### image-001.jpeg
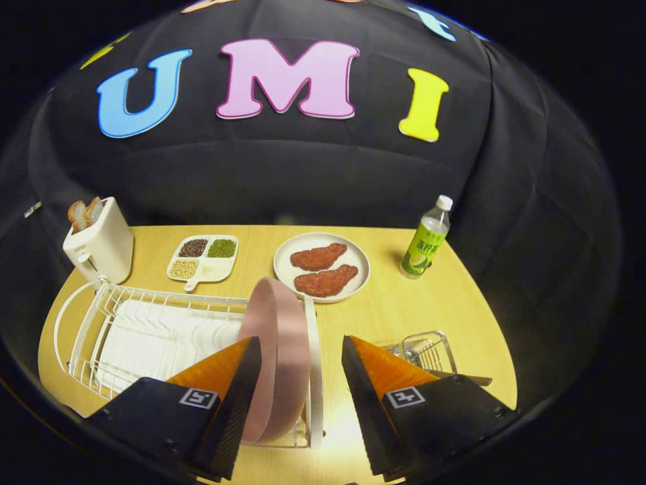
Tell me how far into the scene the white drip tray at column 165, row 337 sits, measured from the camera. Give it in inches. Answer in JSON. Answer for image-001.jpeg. {"value_in": 10.7}
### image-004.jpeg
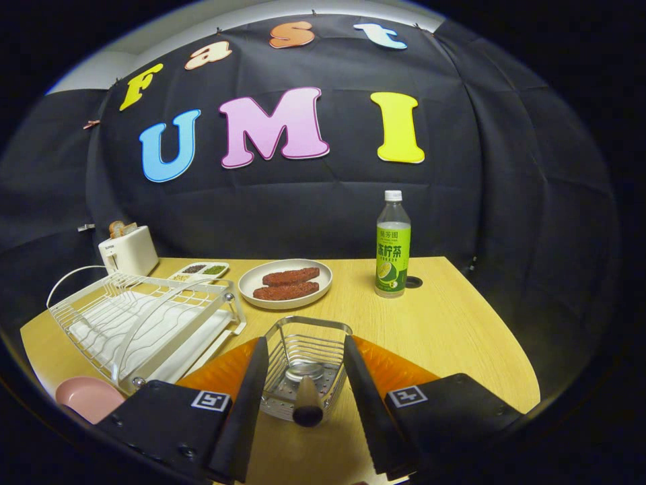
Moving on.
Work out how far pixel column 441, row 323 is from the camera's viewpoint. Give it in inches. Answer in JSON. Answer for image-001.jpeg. {"value_in": 14.6}
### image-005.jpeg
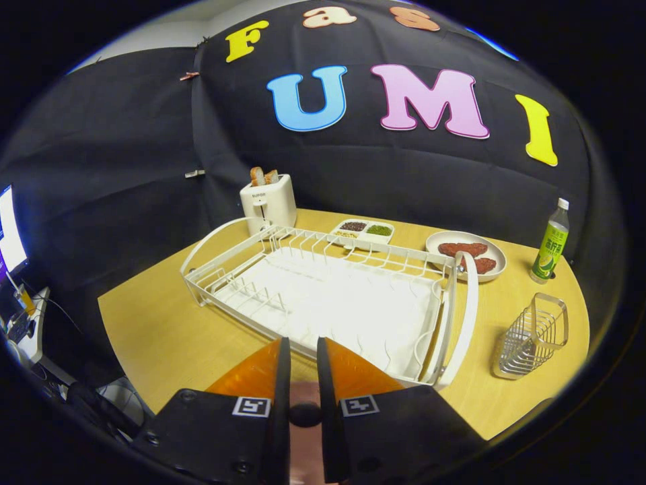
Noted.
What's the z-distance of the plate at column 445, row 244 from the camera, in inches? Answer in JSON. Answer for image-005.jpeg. {"value_in": 18.7}
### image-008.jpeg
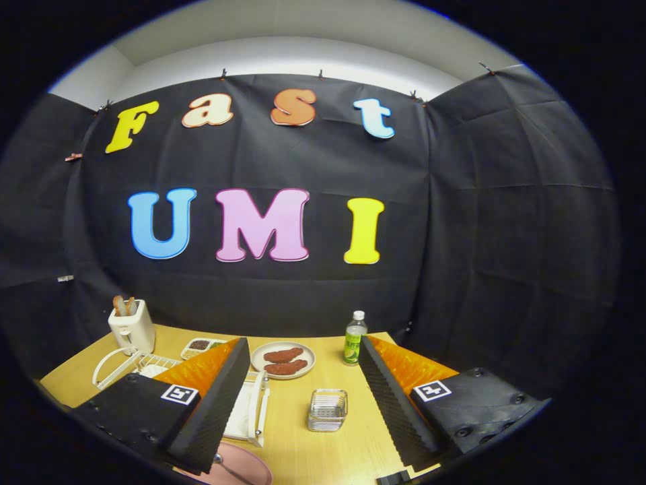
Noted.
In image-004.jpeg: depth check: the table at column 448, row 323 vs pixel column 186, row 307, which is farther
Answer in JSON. {"value": "pixel column 186, row 307"}
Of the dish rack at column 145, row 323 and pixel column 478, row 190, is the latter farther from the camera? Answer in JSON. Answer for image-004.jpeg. {"value": true}
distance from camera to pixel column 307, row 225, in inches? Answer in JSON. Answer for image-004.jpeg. {"value_in": 26.2}
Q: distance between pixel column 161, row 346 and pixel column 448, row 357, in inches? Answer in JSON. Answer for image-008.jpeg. {"value_in": 47.4}
